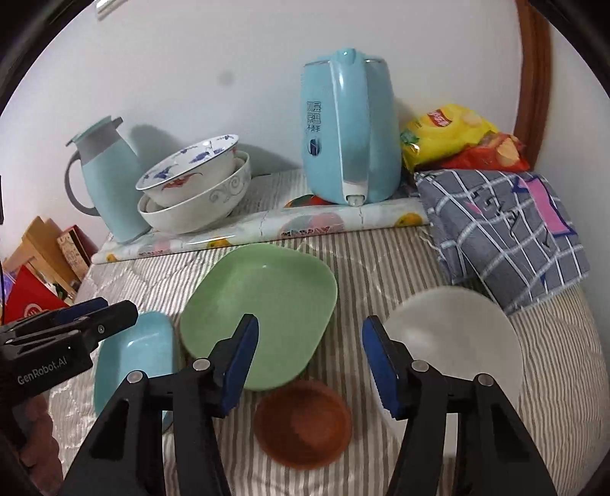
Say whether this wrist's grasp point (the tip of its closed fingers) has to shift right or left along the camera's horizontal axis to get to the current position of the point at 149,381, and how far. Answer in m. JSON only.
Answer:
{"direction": "left", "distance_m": 0.061}

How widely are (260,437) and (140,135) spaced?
0.532 m

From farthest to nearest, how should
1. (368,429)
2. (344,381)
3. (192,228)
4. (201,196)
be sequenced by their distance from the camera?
(192,228) > (201,196) > (344,381) > (368,429)

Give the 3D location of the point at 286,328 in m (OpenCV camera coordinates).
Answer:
(-0.023, 0.066, 0.220)

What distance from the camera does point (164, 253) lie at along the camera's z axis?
309 mm

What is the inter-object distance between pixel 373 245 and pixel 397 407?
0.737ft

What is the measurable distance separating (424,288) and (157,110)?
522mm

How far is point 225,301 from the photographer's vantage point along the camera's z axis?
25.0 cm

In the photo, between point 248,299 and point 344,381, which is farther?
point 248,299

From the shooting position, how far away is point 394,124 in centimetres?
25.3

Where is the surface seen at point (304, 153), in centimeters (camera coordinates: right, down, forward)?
(-0.7, -14.9, 30.5)

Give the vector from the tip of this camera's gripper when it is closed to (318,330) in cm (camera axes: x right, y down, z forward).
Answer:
(0.7, 2.7, 7.7)

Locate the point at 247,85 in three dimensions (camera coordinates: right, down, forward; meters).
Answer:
(-0.105, -0.293, 0.304)

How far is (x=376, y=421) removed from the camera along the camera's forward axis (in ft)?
0.502

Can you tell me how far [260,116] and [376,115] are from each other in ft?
0.724

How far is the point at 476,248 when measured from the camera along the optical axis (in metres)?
0.183

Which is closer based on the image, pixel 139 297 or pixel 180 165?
pixel 139 297

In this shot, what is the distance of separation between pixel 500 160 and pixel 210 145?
0.477 m

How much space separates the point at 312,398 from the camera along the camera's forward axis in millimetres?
157

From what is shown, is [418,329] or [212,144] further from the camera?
[212,144]

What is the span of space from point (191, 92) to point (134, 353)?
41.7cm

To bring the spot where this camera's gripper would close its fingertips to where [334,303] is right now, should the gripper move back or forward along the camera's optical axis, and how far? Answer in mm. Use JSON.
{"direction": "forward", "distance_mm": 71}

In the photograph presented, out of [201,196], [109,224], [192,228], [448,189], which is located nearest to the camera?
[448,189]

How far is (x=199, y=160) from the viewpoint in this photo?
372 millimetres

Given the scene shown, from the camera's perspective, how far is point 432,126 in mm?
294

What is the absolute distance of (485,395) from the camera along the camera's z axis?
5.3 cm

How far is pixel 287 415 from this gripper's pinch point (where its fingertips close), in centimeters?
9.3
